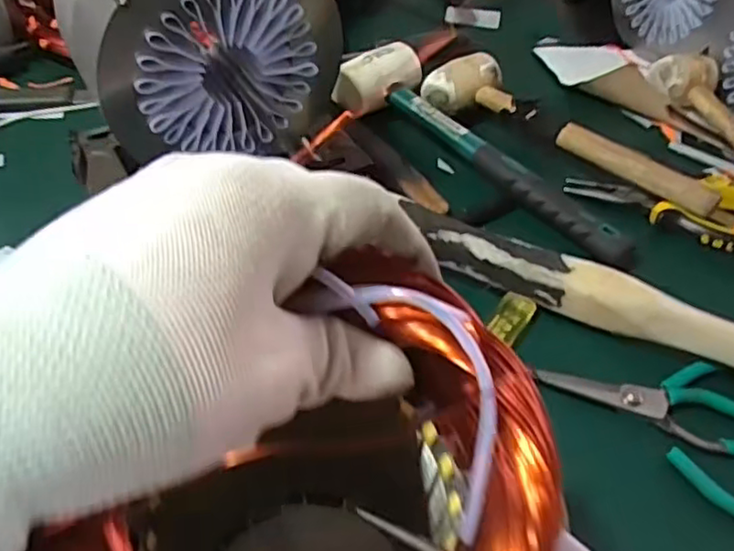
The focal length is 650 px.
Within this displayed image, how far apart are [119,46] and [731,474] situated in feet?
1.371

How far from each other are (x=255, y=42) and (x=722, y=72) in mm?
458

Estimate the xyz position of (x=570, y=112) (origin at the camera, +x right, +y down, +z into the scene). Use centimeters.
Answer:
(19.5, -15.6, 62.2)

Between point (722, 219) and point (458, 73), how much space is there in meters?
0.244

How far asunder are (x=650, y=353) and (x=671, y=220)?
0.133 meters

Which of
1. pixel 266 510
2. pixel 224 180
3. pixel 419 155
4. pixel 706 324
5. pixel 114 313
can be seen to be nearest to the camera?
pixel 114 313

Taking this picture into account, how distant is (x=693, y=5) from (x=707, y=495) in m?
0.493

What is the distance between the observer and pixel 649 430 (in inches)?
14.86

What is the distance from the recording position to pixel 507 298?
0.439 metres

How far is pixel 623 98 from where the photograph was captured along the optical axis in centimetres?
61.3

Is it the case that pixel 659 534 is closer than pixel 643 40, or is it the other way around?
pixel 659 534

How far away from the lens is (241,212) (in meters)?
0.153

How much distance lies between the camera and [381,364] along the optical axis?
0.194 meters

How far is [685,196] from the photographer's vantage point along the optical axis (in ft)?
1.588

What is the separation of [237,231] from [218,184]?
0.044ft

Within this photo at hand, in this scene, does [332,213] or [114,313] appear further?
[332,213]

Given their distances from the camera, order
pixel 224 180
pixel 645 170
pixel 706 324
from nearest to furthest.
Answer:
pixel 224 180, pixel 706 324, pixel 645 170

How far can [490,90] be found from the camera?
56.7 centimetres

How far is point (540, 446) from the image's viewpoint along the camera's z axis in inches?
6.72

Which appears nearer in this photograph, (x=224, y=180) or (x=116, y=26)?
(x=224, y=180)

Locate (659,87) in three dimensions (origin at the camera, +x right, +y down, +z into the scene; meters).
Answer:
(0.267, -0.172, 0.594)

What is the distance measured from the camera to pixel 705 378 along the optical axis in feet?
1.335

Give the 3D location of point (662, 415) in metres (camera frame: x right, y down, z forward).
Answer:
(0.174, 0.083, 0.383)
